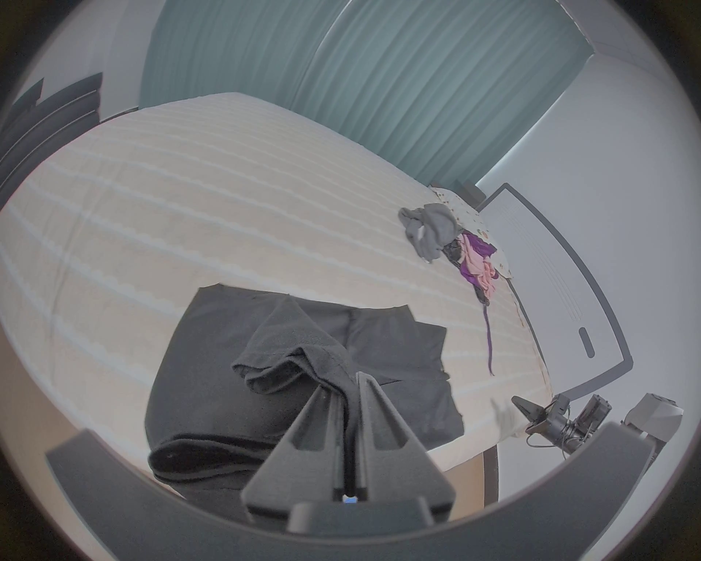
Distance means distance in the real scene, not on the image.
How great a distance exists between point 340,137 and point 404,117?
0.65 meters

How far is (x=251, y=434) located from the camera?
0.423ft

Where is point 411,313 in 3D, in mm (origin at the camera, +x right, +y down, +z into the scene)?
(113, 60, 337)

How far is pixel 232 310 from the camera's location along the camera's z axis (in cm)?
18.7

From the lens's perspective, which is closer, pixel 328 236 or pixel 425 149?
pixel 328 236

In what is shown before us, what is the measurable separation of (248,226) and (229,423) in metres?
0.27

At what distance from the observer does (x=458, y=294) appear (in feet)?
1.67

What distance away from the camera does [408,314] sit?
0.33m

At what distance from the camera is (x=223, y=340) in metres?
0.17

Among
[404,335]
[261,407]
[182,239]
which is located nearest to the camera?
[261,407]

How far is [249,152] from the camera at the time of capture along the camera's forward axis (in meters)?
0.40

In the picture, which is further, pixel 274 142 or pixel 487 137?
pixel 487 137

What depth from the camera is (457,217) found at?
1.00 metres

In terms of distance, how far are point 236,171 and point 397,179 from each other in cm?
83.3

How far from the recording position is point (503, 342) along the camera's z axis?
0.52 metres

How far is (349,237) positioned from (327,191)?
0.16m

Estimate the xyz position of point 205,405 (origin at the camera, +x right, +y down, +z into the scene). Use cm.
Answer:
(-13.3, 11.4, 12.8)

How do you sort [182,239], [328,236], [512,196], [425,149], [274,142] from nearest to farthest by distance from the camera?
[182,239] < [328,236] < [274,142] < [512,196] < [425,149]

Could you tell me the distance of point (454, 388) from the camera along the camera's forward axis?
0.30 m

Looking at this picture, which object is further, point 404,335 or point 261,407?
point 404,335

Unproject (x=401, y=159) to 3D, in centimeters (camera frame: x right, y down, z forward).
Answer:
(43.2, -102.8, 140.1)

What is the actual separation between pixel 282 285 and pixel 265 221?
0.13 metres

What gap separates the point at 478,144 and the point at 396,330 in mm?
1820
